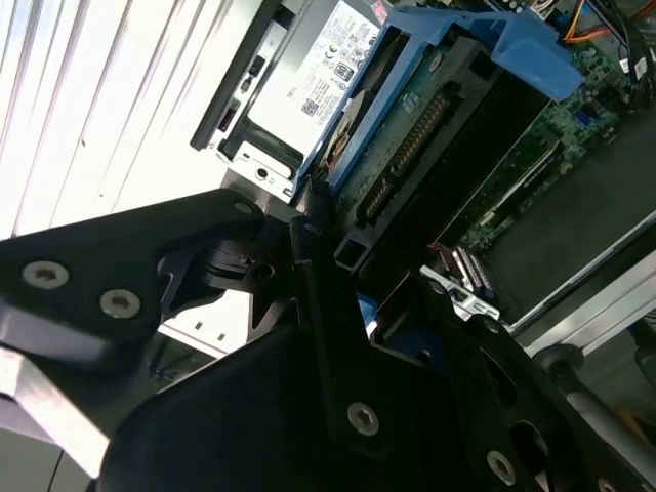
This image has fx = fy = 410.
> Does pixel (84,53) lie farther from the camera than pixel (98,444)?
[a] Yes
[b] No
[a] Yes
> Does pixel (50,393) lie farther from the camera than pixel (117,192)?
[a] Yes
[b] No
[b] No
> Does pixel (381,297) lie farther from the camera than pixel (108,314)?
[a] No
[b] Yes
[b] Yes
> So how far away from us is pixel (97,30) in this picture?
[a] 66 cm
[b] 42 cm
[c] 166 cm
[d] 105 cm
[b] 42 cm
